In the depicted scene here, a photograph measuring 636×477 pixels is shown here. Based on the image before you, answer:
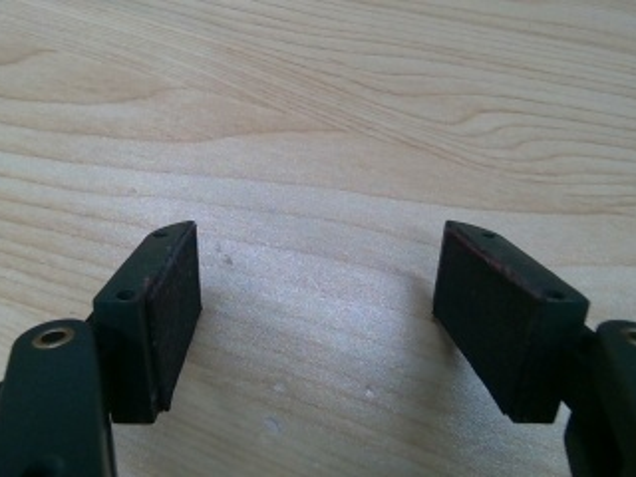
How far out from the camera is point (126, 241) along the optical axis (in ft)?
0.372

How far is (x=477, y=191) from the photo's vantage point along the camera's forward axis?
13.1cm

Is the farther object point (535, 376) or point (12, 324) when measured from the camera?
point (12, 324)

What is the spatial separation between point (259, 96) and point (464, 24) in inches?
3.36

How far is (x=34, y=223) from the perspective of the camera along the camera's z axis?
114 millimetres

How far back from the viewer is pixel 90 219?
0.380ft

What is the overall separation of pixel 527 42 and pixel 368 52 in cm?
6.0

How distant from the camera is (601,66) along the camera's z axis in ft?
0.529

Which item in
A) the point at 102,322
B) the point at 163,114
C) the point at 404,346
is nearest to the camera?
the point at 102,322

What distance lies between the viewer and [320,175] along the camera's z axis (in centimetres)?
12.9

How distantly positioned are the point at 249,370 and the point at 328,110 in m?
0.086

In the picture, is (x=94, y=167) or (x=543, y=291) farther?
(x=94, y=167)

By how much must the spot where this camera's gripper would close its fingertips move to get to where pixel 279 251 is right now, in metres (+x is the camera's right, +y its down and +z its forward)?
(-0.010, -0.003, 0.003)

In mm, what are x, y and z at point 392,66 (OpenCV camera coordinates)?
(26, -60, 154)

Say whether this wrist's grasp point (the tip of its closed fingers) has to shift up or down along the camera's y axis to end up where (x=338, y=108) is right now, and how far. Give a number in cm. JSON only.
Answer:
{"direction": "up", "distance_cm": 4.9}

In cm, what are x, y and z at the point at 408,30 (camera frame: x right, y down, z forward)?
(3.3, -7.8, 16.4)

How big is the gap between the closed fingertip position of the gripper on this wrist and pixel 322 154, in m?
0.038

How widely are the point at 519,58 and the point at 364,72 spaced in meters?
0.057

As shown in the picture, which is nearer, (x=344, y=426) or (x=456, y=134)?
(x=344, y=426)

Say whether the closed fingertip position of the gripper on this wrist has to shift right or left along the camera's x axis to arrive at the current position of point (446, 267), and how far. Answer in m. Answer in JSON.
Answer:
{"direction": "right", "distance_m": 0.027}

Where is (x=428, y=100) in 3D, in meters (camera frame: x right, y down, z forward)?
(0.036, -0.046, 0.147)

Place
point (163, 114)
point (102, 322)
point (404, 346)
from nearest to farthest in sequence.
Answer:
point (102, 322)
point (404, 346)
point (163, 114)

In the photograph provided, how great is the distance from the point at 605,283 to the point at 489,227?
32mm

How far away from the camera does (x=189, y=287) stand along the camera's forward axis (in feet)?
0.281

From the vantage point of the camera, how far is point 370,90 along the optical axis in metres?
0.147

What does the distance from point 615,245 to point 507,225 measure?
29mm

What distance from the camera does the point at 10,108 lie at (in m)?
0.133
